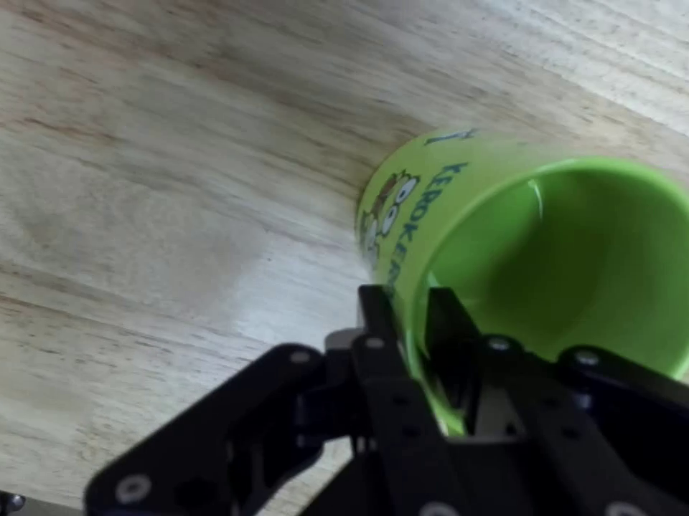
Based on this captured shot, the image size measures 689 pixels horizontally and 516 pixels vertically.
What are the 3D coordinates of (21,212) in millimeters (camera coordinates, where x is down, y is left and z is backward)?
(-19, 132, -208)

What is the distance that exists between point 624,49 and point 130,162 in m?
0.202

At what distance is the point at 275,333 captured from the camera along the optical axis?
0.786 ft

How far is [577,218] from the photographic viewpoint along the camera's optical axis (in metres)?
0.206

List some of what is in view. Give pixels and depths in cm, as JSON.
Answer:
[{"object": "cup wall", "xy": [418, 216], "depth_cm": 15.5}]

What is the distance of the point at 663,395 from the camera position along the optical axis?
11.1cm

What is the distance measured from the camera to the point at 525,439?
3.72 inches

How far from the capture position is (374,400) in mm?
98

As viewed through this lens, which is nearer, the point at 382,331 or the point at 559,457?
the point at 559,457

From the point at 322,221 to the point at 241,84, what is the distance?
0.210 feet

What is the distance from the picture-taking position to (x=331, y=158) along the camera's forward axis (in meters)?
0.216

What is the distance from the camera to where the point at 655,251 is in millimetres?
167

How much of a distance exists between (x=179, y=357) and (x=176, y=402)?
2.4 centimetres

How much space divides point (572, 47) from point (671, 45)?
0.041 metres

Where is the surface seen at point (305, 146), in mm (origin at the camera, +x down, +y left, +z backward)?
(-45, 16, -213)

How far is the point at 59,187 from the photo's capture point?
0.207 meters

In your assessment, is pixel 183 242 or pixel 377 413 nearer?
pixel 377 413

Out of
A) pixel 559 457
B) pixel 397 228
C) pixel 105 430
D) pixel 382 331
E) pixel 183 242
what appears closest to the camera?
pixel 559 457
